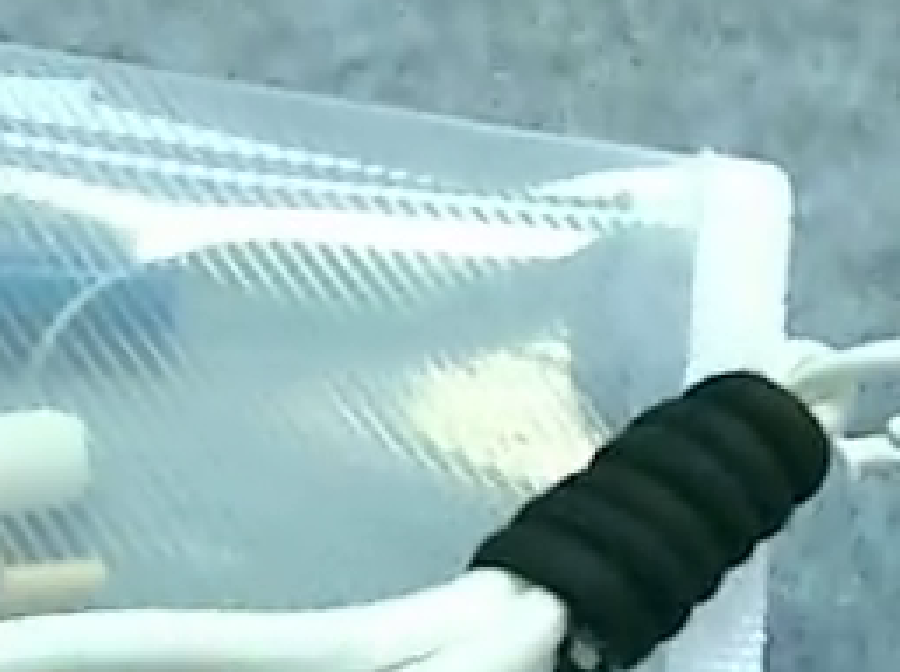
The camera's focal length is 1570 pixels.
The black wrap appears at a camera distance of 15 cm.
